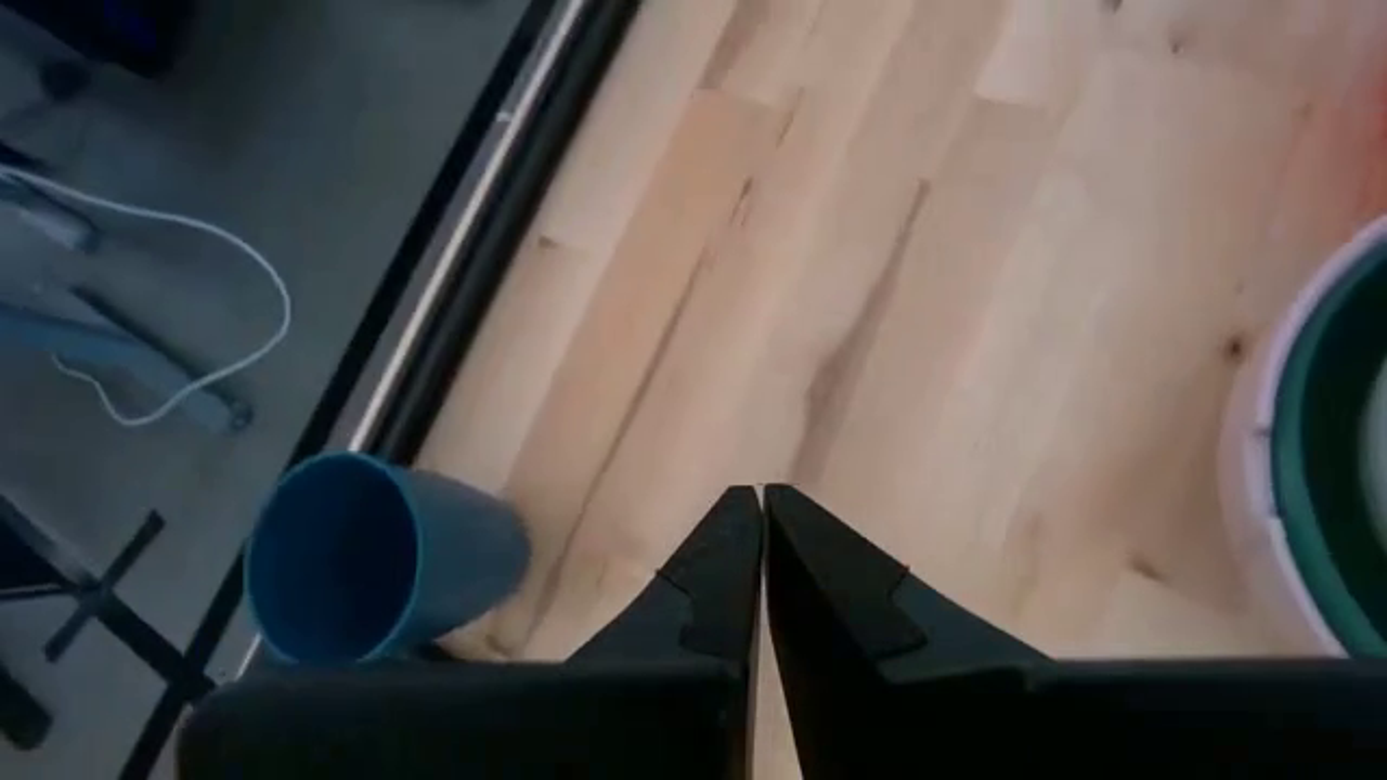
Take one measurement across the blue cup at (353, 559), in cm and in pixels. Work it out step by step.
Physical span: about 11.7 cm
Edges: (245, 559), (529, 559)
Span in pixels = 529 - 245 = 284 px
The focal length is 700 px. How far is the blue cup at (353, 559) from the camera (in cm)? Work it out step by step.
Depth = focal length * physical span / span in pixels = 700 * 11.7 / 284 = 28.8 cm
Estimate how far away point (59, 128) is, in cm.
201.5
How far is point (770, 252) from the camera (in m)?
0.337
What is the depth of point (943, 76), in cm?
32.9
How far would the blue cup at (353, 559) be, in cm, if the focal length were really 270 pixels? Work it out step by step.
Depth = focal length * physical span / span in pixels = 270 * 11.7 / 284 = 11.1 cm
